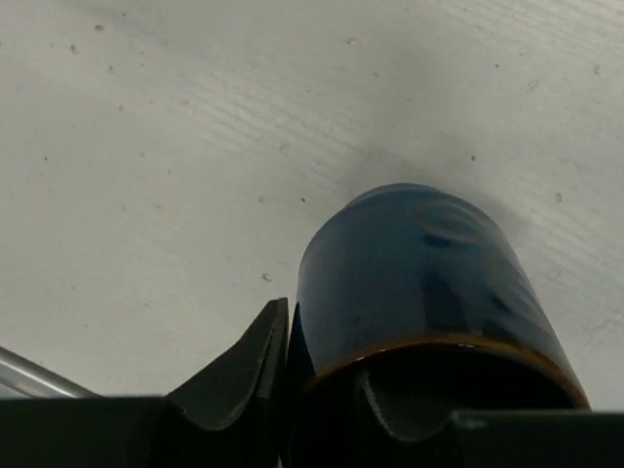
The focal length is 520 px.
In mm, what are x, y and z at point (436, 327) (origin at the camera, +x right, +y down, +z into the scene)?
(24, 18, 100)

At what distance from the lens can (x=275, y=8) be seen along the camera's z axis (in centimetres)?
18.8

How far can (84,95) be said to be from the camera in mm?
218

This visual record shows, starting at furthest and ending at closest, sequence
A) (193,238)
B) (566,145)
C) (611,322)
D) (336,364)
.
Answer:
(193,238) > (611,322) > (566,145) > (336,364)

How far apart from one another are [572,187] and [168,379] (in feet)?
0.685

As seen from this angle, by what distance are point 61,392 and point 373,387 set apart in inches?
10.13

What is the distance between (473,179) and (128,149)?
0.144m

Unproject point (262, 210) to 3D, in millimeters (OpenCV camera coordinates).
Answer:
(-21, -10, 219)

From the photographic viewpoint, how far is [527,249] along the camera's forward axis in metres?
0.200

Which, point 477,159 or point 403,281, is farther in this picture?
point 477,159

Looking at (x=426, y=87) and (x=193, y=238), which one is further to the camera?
(x=193, y=238)

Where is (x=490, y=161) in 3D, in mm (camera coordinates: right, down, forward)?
(66, -27, 190)

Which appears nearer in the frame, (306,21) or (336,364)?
(336,364)

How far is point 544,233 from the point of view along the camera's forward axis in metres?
0.196

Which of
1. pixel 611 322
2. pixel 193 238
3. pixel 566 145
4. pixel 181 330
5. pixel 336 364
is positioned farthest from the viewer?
pixel 181 330

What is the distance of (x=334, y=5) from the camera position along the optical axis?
18.3cm

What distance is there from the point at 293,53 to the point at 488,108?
7.4cm

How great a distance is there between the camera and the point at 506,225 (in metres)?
0.198

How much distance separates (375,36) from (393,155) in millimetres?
44

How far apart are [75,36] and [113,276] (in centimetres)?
10.9

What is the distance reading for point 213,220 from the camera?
0.743ft

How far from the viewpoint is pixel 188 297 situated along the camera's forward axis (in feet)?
0.804

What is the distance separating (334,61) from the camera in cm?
19.0
